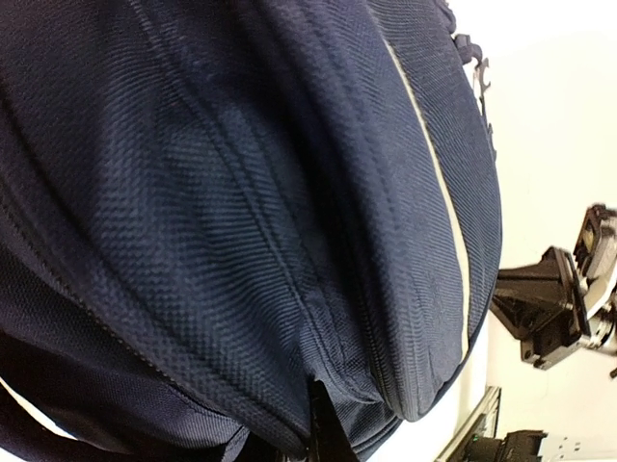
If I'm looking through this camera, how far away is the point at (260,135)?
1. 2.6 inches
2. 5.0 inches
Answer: 1. 2.6 inches
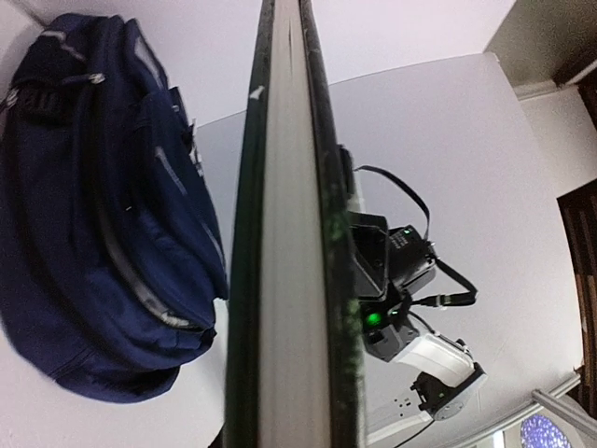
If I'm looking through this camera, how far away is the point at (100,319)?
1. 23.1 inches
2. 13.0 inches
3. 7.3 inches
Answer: 3. 7.3 inches
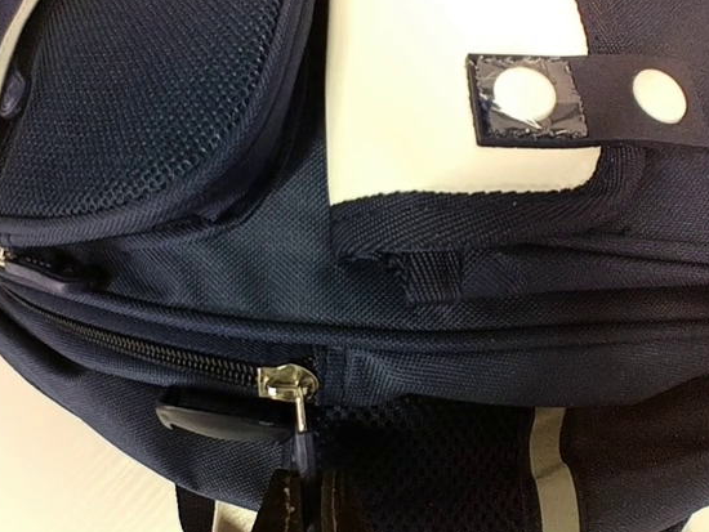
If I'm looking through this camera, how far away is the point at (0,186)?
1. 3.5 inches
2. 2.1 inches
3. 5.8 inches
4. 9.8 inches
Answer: 1. 3.5 inches
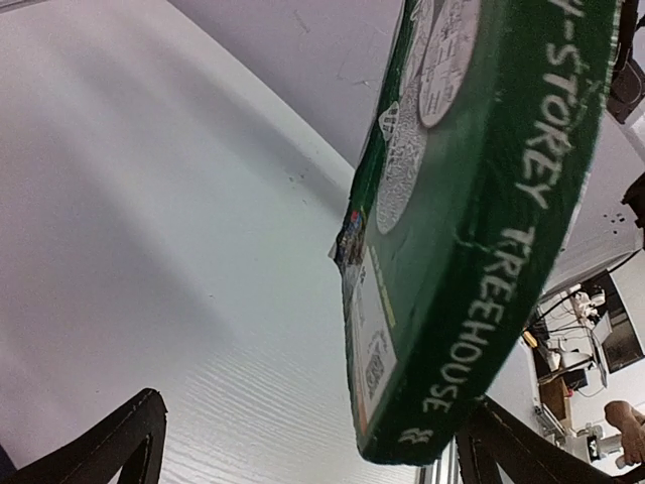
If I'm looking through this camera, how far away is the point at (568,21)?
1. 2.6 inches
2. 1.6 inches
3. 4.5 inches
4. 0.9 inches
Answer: 2. 1.6 inches
